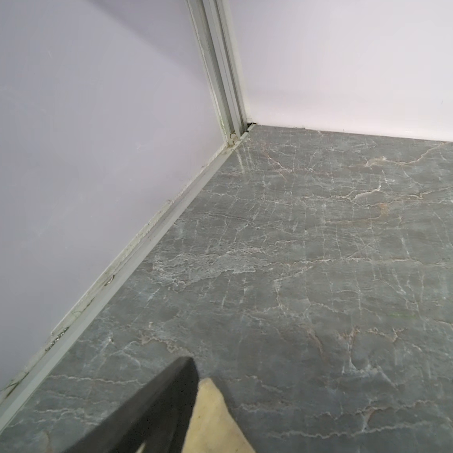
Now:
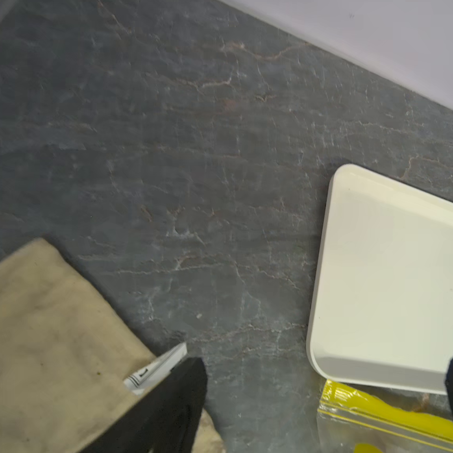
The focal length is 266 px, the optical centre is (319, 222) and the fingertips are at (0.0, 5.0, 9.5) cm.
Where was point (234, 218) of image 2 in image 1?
[426, 341]
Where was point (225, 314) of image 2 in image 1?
out of view
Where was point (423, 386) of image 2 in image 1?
out of view
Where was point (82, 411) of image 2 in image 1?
out of view
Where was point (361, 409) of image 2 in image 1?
out of view
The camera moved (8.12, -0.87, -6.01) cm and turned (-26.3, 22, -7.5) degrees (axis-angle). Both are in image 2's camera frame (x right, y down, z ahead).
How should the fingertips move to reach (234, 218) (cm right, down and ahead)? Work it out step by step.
Match in image 1: (426, 341)
Lens distortion: small
Corrected for the turn = (426, 341) rotated by (26.3, -22, 7.5) degrees = (307, 212)
Disparity in x = 307 - 234 = 73 px
Pixels from centre = 307 - 319 = -12 px
Depth = (focal length · move right - pixels from centre · move ahead) / disparity = (266 · 8.12 - (-12) · (-6.01)) / 73 = (2159.92 - 72.12) / 73 = 2087.8 / 73 = 28.6 cm
Right of the camera = (x - centre x) · depth / focal length = (234 - 319) · 28.6 / 266 = -9.1 cm
Down from the camera = (y - centre y) · depth / focal length = (218 - 222) · 28.6 / 266 = -0.4 cm
Offset = (right, down, depth) - fingertips = (-9.1, -0.4, 28.6) - (0.0, 5.0, 9.5) = (-9.1, -5.4, 19.1) cm
Between the fingers? no
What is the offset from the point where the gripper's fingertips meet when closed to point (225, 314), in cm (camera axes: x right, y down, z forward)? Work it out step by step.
Match in image 1: out of view, so can't triangulate
Depth ≈ 25.2 cm
Right of the camera ≈ -9.0 cm
Down from the camera ≈ 8.2 cm
Offset = (right, down, depth) - fingertips = (-9.0, 8.2, 25.2) - (0.0, 5.0, 9.5) = (-9.0, 3.2, 15.7) cm
Between the fingers? no
